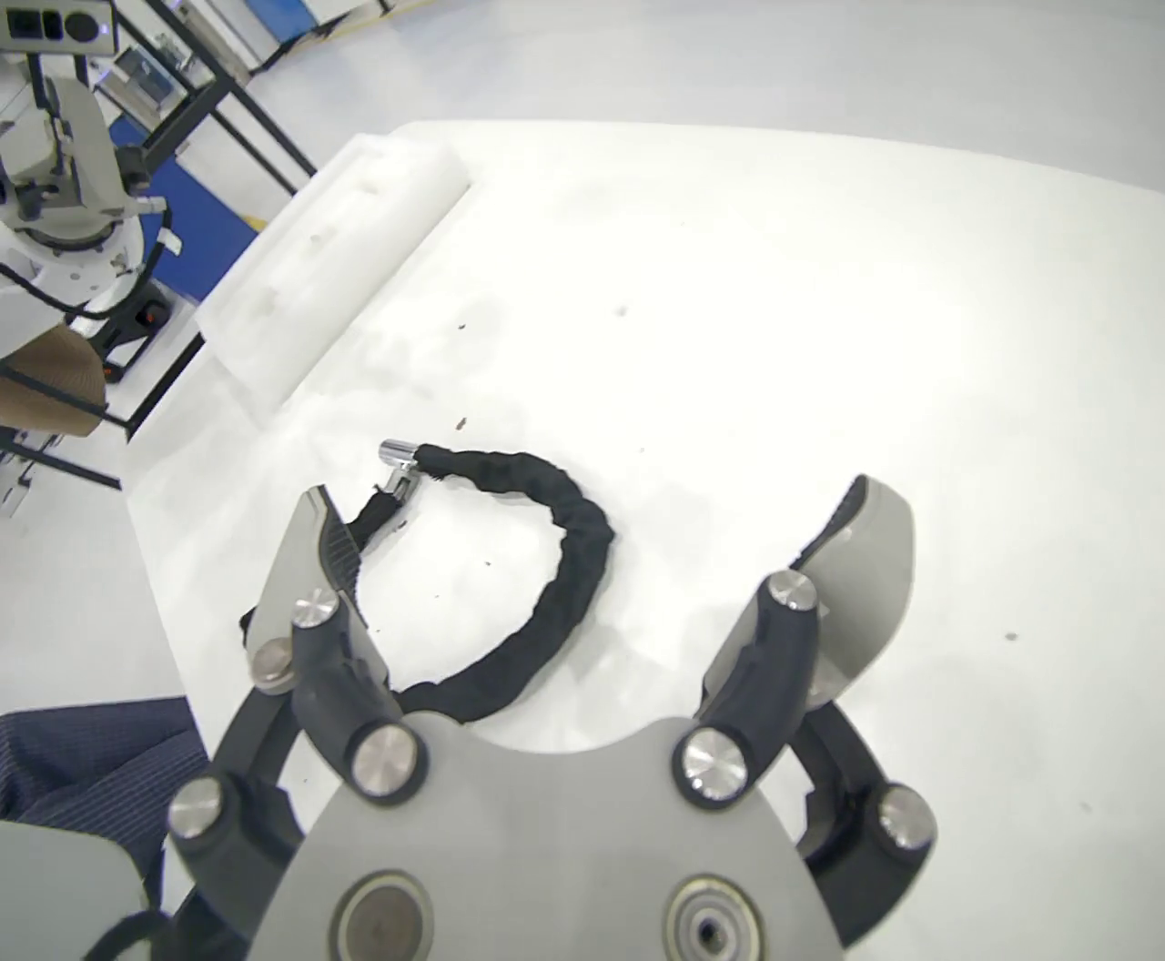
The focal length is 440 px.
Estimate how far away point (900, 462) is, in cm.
19.3
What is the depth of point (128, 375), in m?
2.352
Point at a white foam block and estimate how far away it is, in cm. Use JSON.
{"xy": [337, 257], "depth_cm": 40.6}
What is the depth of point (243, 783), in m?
0.068
